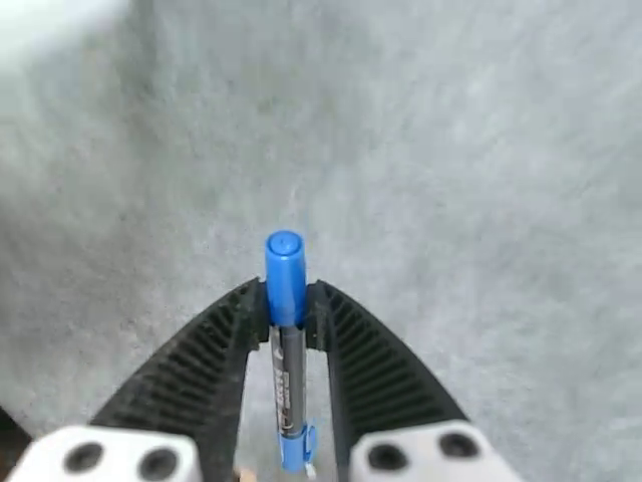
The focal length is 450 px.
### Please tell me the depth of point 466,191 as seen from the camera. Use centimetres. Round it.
22 centimetres.

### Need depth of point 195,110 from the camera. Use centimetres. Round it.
20 centimetres.

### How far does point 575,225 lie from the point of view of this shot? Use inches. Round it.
9 inches.

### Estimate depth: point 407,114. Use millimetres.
207 millimetres.

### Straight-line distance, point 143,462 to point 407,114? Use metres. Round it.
0.18 metres.

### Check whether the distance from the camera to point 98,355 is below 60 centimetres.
Yes.

